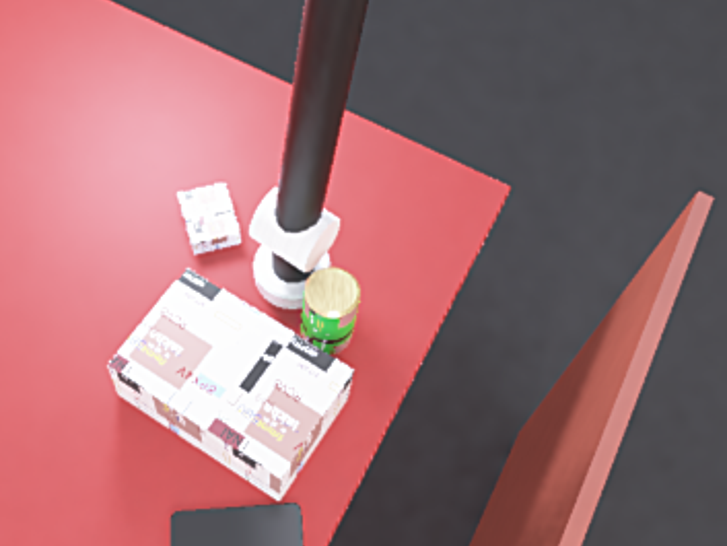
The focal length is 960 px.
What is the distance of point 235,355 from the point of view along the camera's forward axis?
1107 millimetres

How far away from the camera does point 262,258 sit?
1.238 meters

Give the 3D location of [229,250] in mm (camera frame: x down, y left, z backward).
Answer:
(-30, 179, -1279)

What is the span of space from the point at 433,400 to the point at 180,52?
0.980m

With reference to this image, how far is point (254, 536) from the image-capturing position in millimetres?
1104

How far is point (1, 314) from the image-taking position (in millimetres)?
1206

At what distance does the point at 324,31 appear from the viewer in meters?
0.864

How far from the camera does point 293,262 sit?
1145mm

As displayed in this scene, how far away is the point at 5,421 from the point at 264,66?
4.882ft

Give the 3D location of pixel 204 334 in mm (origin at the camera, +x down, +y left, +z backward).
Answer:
(71, 184, -1115)

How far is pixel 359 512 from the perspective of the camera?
194.8cm

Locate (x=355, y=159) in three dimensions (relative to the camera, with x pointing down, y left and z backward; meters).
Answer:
(-0.161, 0.012, -1.365)

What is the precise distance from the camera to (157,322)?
3.662 feet

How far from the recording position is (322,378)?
1.104 m

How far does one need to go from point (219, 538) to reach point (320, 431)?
0.165 metres
